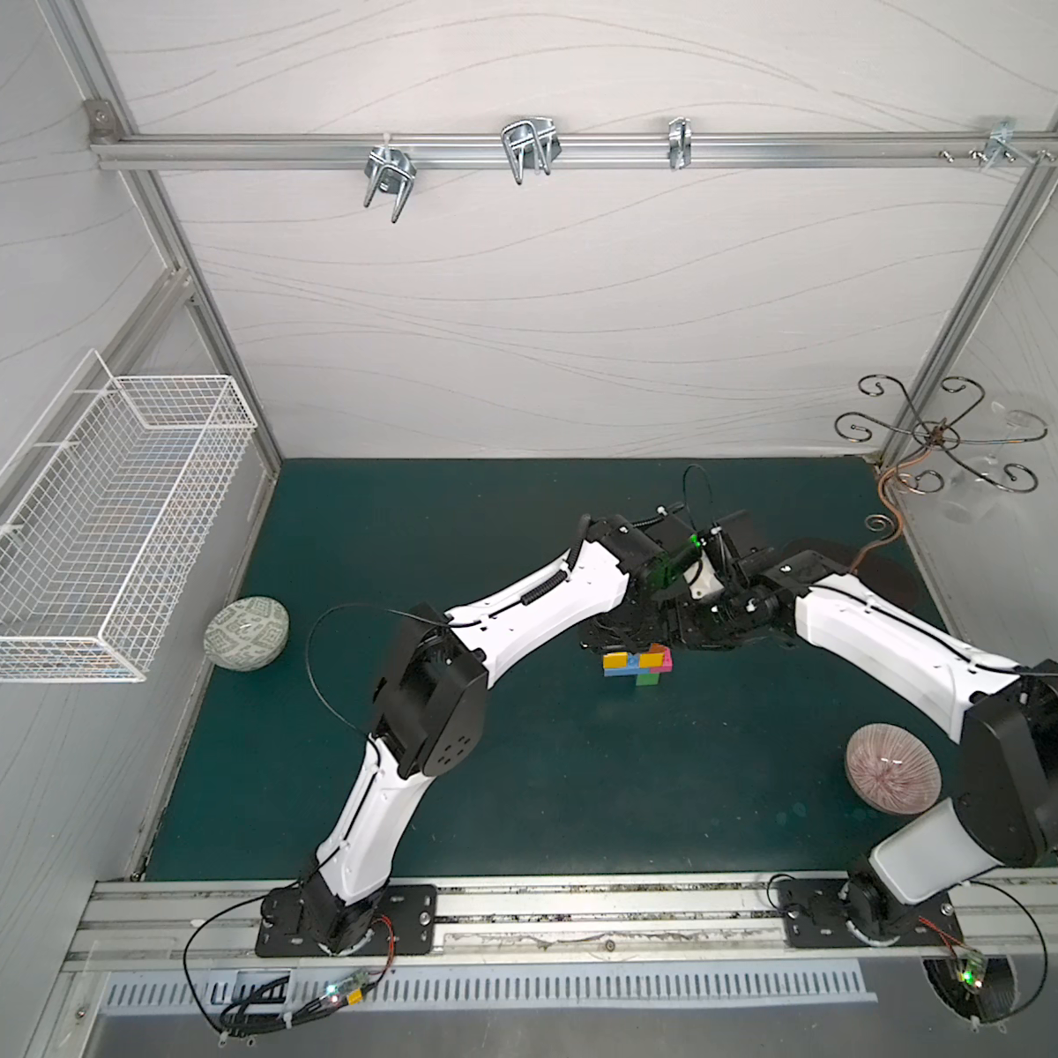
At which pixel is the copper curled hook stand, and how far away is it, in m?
(927, 439), 0.824 m
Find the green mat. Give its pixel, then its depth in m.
(798, 756), 0.865 m
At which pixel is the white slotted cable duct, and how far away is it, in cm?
(637, 988), 71.1 cm
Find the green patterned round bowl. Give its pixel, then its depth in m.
(242, 634), 0.978 m
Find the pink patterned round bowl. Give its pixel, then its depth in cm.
(884, 761), 84.7 cm
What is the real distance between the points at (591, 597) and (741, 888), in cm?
46.3
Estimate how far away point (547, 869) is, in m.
0.788
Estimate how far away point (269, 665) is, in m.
0.931
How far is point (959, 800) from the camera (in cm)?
48.6
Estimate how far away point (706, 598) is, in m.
0.787
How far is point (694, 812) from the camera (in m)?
0.834
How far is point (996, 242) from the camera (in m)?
0.931
